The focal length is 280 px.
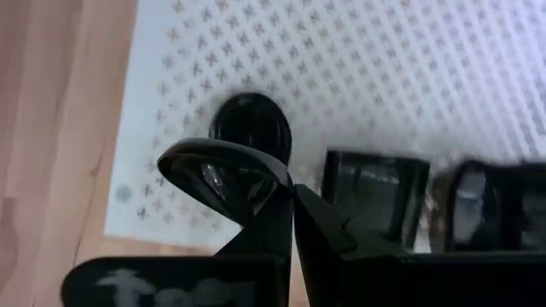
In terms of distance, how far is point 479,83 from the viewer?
197 millimetres

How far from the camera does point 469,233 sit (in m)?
0.17

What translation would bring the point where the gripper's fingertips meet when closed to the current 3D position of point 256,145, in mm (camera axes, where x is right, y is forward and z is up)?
(-20, 62, 22)

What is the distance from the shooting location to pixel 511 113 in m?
0.20

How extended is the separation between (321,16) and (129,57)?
0.12m

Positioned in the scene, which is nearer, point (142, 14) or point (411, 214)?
point (142, 14)

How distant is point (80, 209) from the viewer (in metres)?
0.32

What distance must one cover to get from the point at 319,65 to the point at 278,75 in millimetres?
27

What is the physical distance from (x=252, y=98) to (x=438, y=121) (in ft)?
0.44

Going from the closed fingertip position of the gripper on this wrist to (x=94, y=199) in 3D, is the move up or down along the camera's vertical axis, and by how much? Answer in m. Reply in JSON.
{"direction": "down", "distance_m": 0.037}

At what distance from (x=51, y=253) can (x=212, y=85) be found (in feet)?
1.04

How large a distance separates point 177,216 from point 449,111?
0.20m

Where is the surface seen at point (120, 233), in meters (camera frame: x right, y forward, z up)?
(-0.097, 0.178, -0.053)

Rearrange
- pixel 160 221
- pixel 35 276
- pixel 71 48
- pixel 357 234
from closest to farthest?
pixel 357 234, pixel 160 221, pixel 71 48, pixel 35 276

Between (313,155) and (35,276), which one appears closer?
(313,155)

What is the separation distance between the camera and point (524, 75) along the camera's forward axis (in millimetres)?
200

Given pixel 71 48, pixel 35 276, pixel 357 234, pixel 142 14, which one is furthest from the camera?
pixel 35 276

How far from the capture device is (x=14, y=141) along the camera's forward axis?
0.977ft

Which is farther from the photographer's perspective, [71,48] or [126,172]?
[71,48]

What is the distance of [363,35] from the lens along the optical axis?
17.8 centimetres

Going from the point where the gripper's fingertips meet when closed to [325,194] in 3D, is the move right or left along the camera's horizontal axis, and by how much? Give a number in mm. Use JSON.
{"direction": "right", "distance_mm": 24}

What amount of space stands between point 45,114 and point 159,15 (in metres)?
0.23

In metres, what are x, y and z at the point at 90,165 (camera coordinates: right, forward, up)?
(-0.206, 0.314, -0.016)

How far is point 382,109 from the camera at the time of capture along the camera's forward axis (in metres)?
0.19

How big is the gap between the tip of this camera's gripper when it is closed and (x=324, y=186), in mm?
79

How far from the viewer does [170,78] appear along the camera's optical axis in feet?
0.54

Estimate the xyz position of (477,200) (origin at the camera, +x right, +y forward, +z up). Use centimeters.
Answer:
(13.0, 17.4, -3.1)
